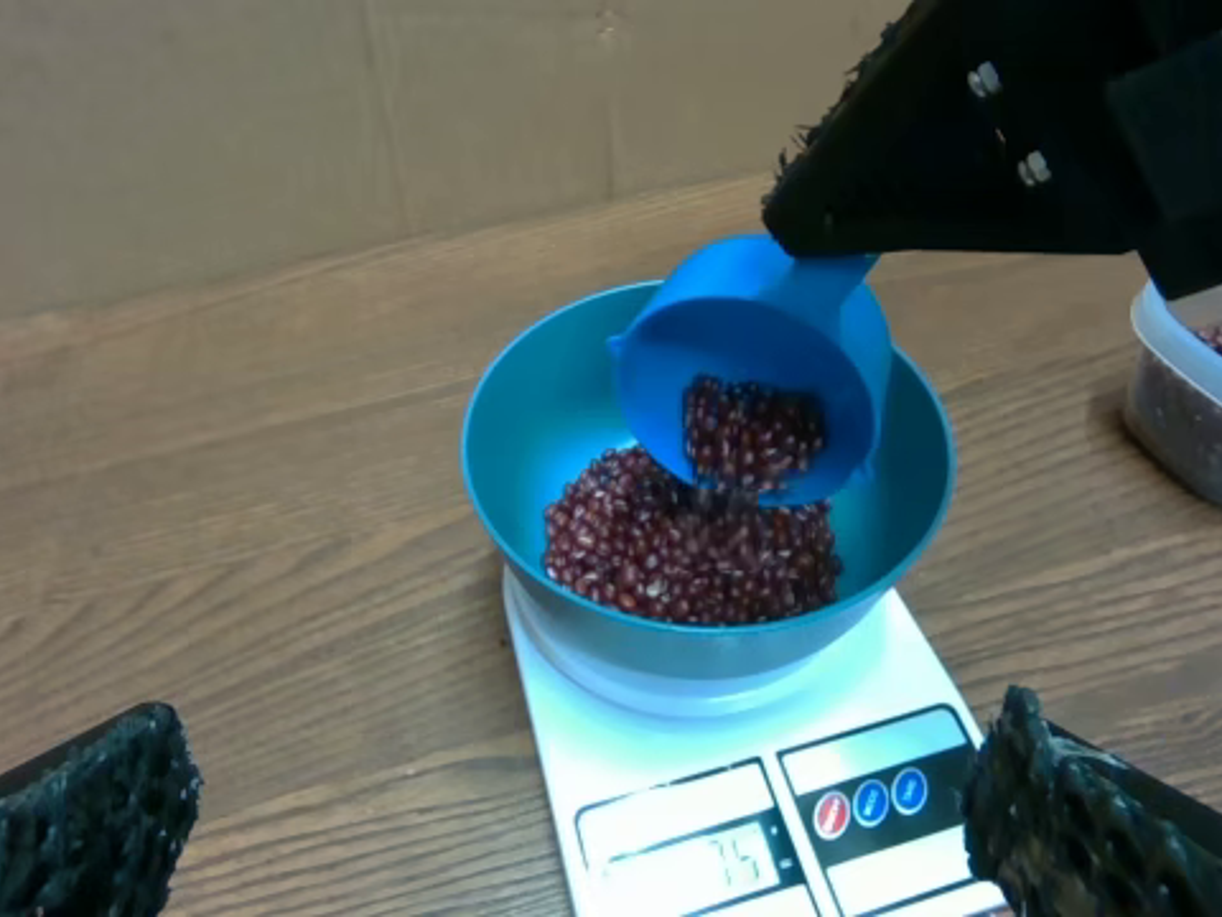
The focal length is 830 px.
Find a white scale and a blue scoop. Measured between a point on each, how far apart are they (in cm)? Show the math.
White scale: at (757, 790), depth ≈ 28.2 cm
Blue scoop: at (762, 317), depth ≈ 23.5 cm
Difference in the image plane ≈ 15.4 cm
Depth difference = 28.2 − 23.5 = 4.7 cm
Distance = √(difference in the image plane² + depth difference²) = √(15.4² + 4.7²) = 16.1 cm
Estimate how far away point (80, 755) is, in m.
0.078
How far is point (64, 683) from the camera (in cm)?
34.7
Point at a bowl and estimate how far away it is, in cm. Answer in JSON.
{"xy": [540, 416], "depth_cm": 34.2}
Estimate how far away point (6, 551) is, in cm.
39.9
